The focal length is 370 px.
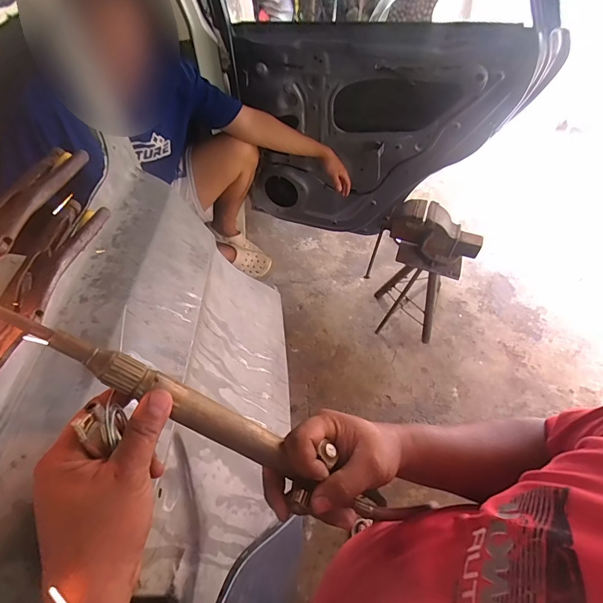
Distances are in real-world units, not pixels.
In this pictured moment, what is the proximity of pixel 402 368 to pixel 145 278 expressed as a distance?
138.0cm

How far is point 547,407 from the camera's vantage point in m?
1.487

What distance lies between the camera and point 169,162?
110.9cm

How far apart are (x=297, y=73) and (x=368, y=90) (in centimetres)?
22.3

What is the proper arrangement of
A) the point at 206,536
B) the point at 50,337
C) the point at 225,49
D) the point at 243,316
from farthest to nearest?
the point at 225,49 > the point at 243,316 > the point at 206,536 > the point at 50,337

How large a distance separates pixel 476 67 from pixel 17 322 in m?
1.082

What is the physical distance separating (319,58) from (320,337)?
1086mm

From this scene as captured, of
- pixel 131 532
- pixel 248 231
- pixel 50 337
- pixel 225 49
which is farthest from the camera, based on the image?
pixel 248 231

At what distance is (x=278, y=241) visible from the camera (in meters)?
2.049

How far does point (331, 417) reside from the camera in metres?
0.357

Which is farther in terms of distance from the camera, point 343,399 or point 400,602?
point 343,399

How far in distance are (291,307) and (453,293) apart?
82.2 cm

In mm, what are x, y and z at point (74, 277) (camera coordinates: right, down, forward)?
(-250, -26, 409)

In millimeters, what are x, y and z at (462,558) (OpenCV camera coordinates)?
(118, 189, 273)

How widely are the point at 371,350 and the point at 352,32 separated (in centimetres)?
118.2

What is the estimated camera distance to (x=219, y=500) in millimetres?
499

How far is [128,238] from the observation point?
47.3 centimetres

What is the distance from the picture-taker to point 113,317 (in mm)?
399

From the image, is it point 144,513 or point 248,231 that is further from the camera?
point 248,231

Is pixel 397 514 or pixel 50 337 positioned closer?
pixel 50 337

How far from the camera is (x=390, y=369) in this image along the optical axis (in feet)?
5.358

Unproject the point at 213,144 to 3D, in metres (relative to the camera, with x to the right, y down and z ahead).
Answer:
(-0.268, -0.479, 1.132)

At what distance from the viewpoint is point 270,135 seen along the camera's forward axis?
112.4 centimetres
